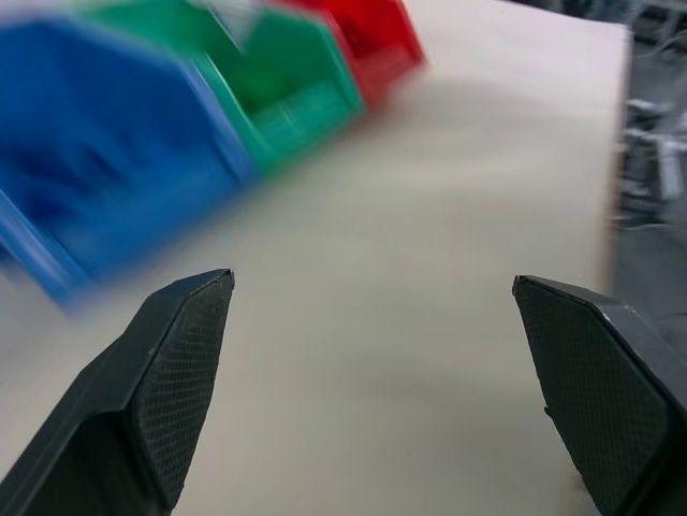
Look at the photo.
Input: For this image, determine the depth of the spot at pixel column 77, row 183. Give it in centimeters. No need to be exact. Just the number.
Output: 23
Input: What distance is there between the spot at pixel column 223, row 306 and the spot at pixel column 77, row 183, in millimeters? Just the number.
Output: 186
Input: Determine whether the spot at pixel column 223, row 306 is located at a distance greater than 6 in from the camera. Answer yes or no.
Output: No.
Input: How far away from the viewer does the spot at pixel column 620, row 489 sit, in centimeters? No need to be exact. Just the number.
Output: 6
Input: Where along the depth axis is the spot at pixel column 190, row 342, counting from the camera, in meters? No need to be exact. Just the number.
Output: 0.07
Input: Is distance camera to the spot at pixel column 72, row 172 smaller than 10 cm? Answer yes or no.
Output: No.
